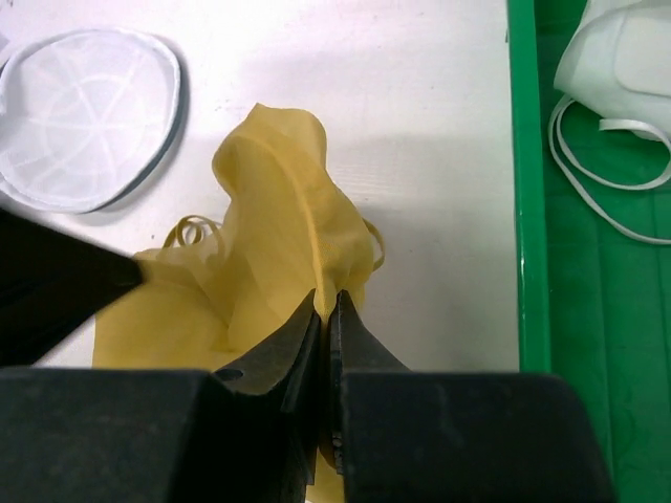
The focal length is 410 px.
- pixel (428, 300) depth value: 24.2 centimeters.
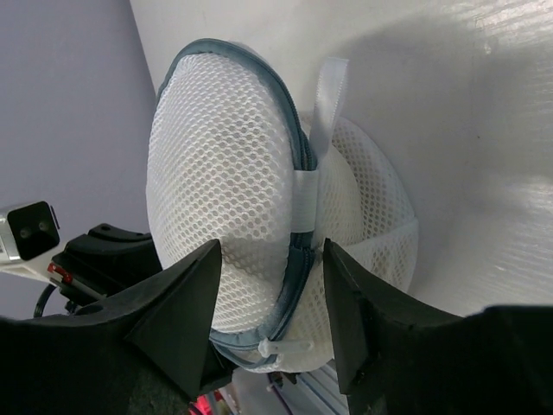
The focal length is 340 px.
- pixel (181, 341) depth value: 9.0 centimeters.
